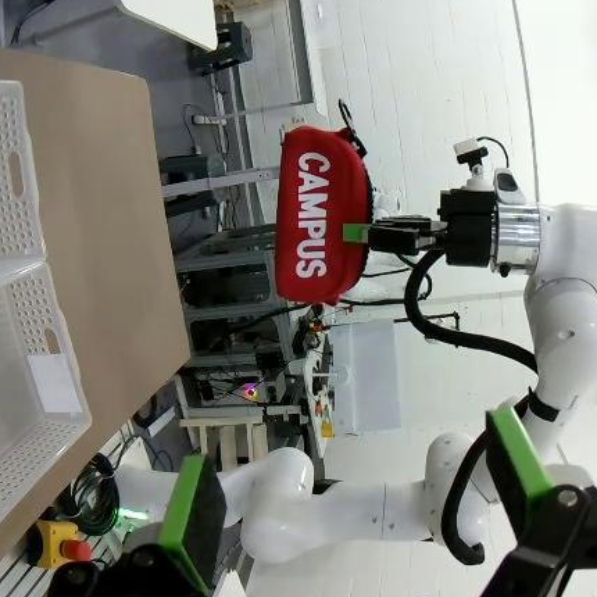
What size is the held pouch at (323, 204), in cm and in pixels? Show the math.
Actual span ~ 20.7 cm
Endpoints: (319, 303), (326, 130)
Span in the image = sqrt((326 - 319)**2 + (303 - 130)**2) = 173 px
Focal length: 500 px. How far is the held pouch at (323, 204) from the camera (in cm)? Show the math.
Depth = focal length * actual span / span in the image = 500 * 20.7 / 173 = 59.8 cm
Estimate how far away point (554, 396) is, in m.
0.54
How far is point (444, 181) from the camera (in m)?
4.10
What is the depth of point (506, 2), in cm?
352.0
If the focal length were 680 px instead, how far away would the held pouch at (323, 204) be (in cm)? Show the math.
Depth = focal length * actual span / span in the image = 680 * 20.7 / 173 = 81.4 cm
